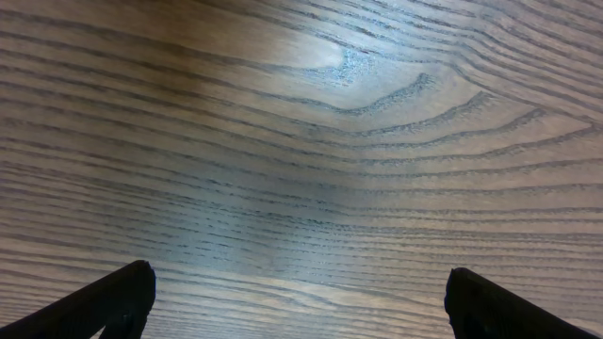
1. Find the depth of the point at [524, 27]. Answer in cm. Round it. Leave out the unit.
13
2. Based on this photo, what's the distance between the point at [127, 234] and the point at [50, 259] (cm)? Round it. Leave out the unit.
4
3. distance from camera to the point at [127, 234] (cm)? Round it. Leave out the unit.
15
